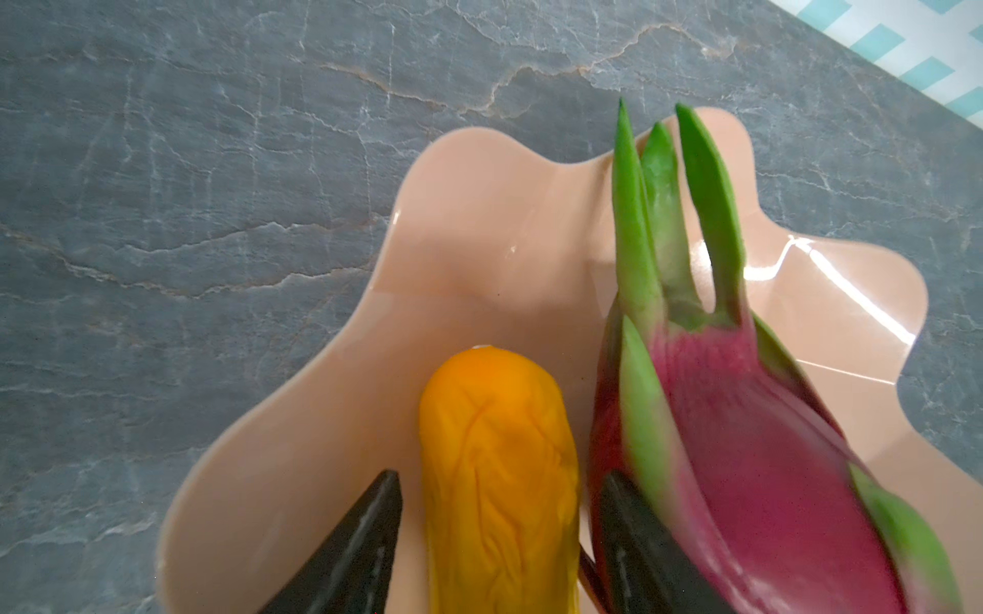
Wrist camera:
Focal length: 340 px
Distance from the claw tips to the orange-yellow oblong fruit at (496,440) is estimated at 1.7 centimeters.
